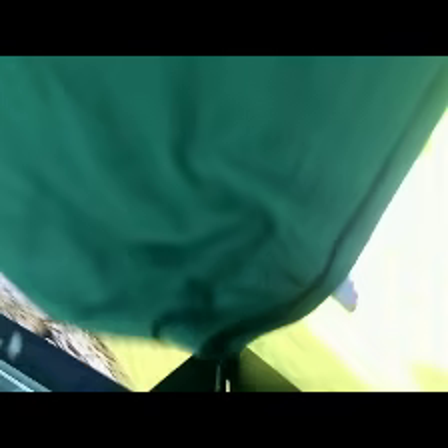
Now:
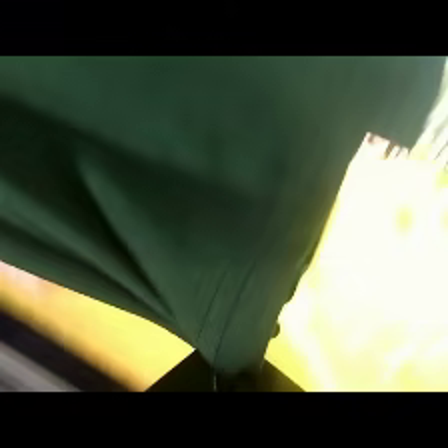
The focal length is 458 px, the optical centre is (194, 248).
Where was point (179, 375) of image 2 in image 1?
on the gripper
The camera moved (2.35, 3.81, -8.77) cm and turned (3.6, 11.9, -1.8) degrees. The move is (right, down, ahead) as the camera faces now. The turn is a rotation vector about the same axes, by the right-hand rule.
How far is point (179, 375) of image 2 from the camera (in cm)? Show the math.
In image 1: it moves with the camera, so can't triangulate
Depth ≈ 12.5 cm
